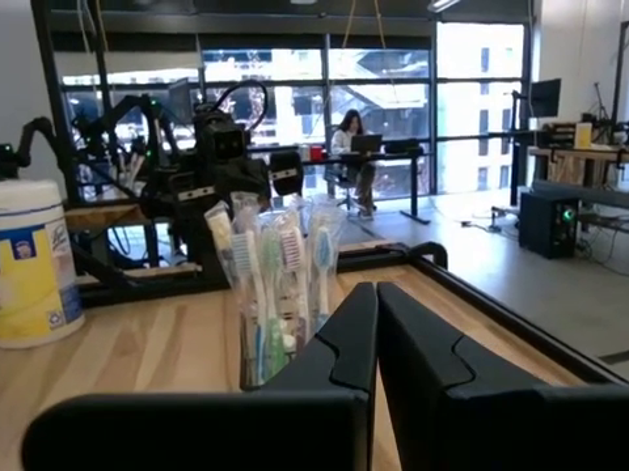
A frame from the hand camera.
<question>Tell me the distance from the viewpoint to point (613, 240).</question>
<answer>about 306.4 cm</answer>
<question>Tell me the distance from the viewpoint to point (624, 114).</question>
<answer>about 342.3 cm</answer>
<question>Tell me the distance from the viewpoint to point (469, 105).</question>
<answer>about 487.7 cm</answer>
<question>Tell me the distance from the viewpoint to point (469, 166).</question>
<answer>about 501.2 cm</answer>
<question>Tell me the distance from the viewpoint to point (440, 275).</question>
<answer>about 70.0 cm</answer>
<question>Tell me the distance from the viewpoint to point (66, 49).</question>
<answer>about 351.6 cm</answer>
